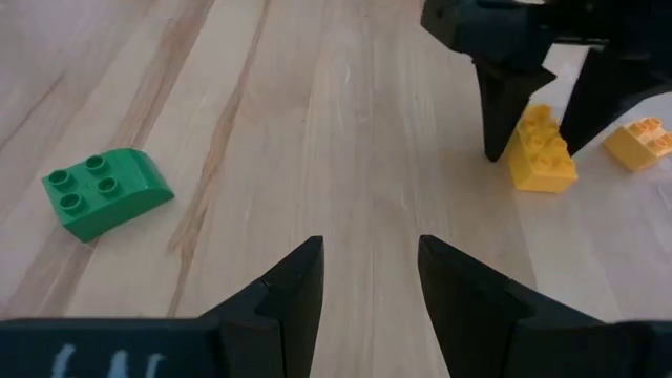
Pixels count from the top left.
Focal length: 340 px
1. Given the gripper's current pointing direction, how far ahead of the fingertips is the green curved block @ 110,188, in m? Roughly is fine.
0.05 meters.
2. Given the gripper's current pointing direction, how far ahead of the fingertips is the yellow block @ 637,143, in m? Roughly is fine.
0.13 meters.
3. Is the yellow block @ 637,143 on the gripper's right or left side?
Right.
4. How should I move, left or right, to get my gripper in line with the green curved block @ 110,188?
Left.
